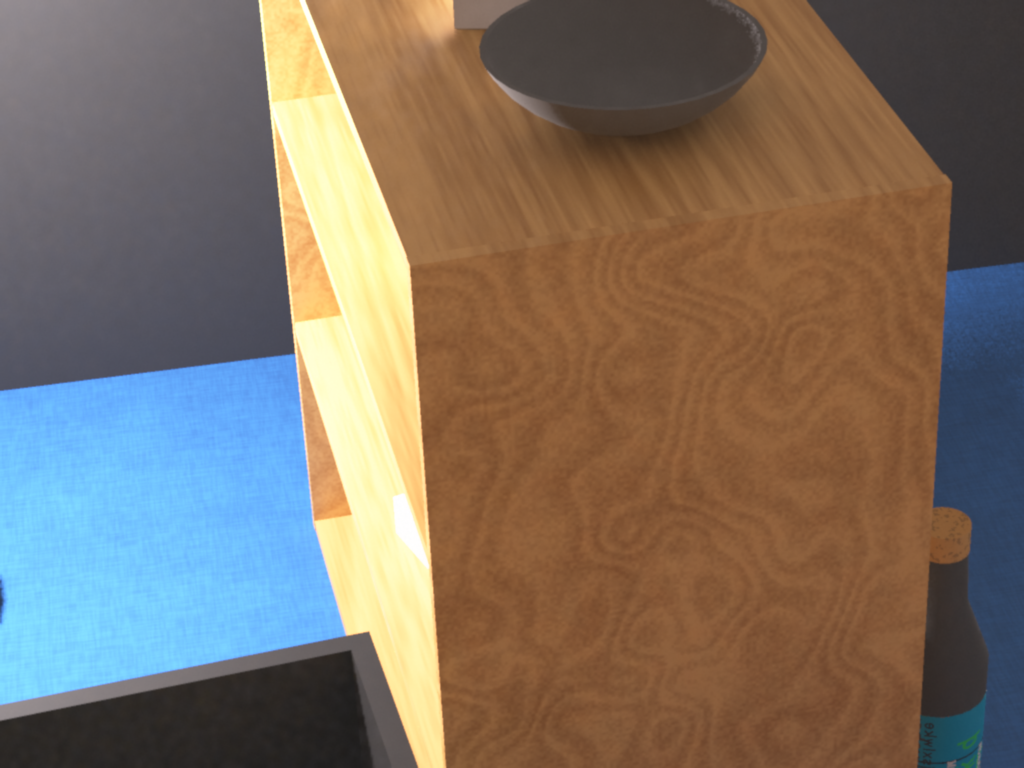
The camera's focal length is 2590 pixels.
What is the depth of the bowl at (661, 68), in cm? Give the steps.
Real span ~ 13.0 cm
Opposite edges: (486, 68), (756, 68)
Span in the image = 756 - 486 = 270 px
Depth = focal length * real span / span in the image = 2590 * 13.0 / 270 = 124.7 cm
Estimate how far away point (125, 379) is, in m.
2.029
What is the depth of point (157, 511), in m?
1.879
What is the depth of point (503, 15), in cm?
129.3
